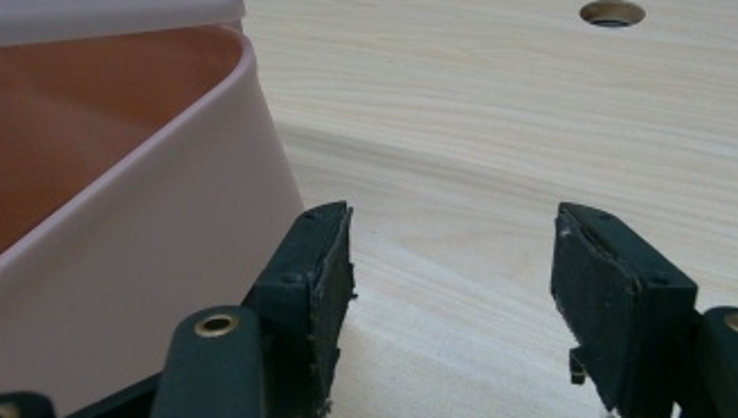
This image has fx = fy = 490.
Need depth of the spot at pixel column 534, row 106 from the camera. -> roughly 12.2 inches
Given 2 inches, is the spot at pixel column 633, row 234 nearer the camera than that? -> no
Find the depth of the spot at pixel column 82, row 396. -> roughly 3.8 inches
